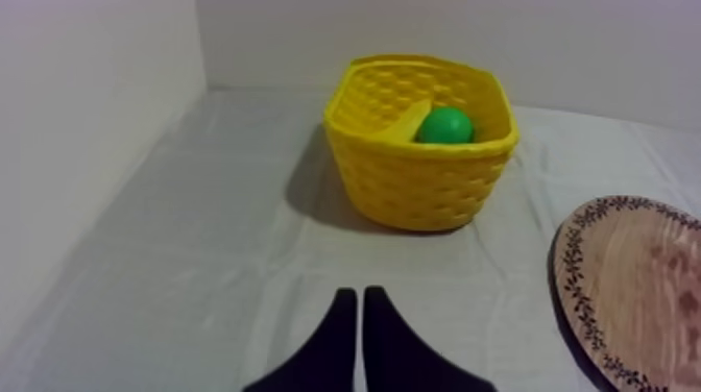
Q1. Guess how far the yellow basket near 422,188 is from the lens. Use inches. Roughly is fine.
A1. 14in

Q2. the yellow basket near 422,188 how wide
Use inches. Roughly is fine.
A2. 7in

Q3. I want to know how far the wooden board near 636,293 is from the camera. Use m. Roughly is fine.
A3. 0.32m

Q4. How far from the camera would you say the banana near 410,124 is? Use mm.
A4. 520mm

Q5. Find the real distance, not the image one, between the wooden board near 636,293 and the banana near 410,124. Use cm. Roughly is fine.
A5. 35cm

